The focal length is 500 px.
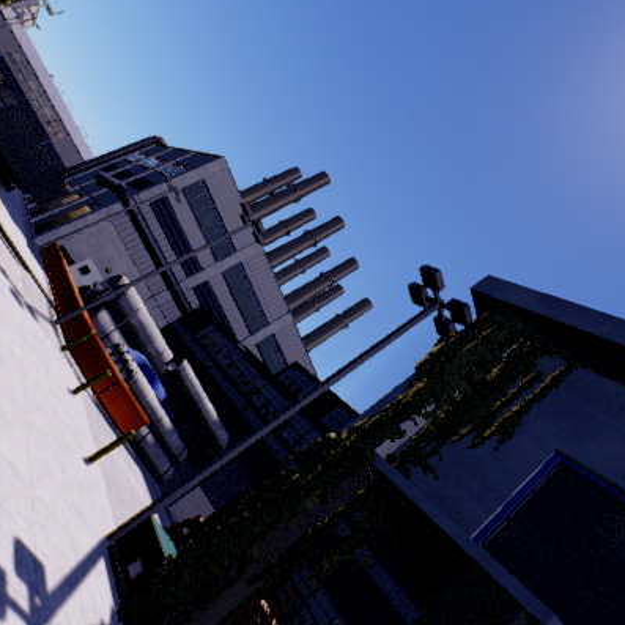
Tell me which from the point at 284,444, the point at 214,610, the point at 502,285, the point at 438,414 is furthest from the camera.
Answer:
the point at 284,444

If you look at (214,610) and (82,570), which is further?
(214,610)

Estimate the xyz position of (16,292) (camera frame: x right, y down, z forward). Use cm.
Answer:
(-978, -86, 1808)

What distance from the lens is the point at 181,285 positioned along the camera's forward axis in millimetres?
43611

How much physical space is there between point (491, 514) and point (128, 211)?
117 feet

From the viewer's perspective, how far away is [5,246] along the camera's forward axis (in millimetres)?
23906

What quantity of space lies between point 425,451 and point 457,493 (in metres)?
1.09

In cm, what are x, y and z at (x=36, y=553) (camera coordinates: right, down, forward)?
(-373, 323, 793)

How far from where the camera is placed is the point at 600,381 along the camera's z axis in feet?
34.7

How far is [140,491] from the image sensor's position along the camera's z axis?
20.7 meters

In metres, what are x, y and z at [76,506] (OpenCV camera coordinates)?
(-4.52, 3.66, 11.00)

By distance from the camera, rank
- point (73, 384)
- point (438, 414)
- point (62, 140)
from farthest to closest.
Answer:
point (62, 140), point (73, 384), point (438, 414)

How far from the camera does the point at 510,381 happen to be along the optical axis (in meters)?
11.4

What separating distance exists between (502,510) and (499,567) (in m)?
1.42

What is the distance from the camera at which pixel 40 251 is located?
37.9 m

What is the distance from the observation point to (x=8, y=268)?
840 inches

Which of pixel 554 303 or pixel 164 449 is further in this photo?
pixel 164 449

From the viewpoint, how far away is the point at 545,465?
9628mm

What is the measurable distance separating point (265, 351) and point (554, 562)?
42533 mm

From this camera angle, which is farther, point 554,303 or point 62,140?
point 62,140

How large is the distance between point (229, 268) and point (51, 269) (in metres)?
15.8

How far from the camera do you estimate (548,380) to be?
11008mm

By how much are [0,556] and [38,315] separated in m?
15.9
